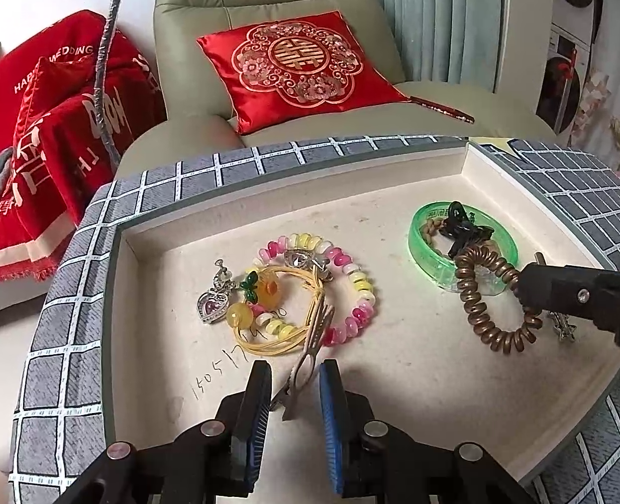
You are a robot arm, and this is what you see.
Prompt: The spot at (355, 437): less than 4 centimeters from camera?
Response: no

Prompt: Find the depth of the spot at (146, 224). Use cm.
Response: approximately 18.4 centimeters

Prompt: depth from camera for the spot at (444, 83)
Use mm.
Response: approximately 764 millimeters

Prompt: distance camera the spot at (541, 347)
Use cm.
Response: approximately 13.5 centimeters

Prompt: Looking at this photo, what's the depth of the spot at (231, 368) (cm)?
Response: approximately 13.8 centimeters

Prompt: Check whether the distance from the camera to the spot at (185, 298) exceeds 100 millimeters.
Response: yes

